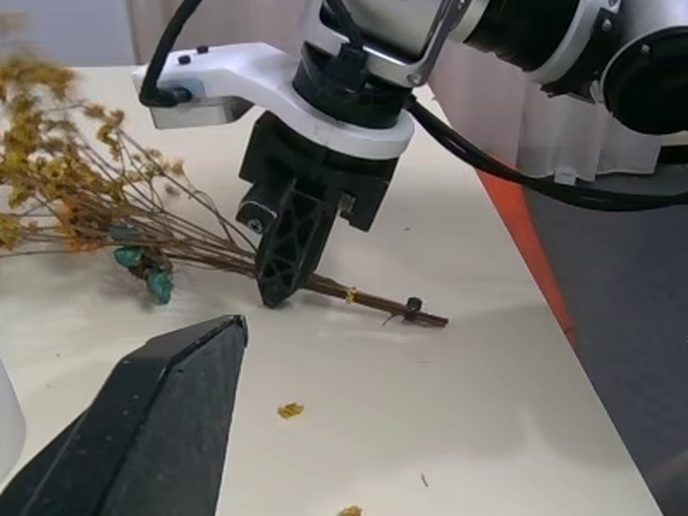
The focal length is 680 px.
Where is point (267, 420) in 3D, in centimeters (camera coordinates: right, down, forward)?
(-3.4, 7.3, 30.4)

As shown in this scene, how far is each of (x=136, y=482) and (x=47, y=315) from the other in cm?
33.2

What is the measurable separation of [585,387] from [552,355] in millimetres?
26

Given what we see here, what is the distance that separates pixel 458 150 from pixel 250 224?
11.8 centimetres

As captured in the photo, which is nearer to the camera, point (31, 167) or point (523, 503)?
point (523, 503)

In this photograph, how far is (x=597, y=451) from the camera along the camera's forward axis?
28.0cm

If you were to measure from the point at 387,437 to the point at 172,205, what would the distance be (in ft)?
0.79

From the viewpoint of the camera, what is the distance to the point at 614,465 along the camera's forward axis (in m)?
0.27

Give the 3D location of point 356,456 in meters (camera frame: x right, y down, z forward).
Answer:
(0.006, 0.085, 0.285)

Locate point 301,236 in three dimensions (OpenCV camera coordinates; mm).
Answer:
(-20, -10, 333)

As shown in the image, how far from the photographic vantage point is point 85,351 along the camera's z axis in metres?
0.35

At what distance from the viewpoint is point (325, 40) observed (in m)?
0.28

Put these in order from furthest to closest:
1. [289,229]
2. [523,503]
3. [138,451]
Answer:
1. [289,229]
2. [523,503]
3. [138,451]

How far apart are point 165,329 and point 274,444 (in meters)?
0.10

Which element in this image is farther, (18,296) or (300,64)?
(18,296)

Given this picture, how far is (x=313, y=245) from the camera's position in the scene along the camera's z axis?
0.34 m

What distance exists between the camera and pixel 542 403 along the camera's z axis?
0.31m

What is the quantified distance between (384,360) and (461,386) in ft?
0.13

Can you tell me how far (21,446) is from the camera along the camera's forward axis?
11.74 inches

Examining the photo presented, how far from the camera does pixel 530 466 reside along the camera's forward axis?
0.28m

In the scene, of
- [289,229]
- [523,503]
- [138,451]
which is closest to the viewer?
[138,451]

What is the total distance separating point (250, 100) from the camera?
0.30m
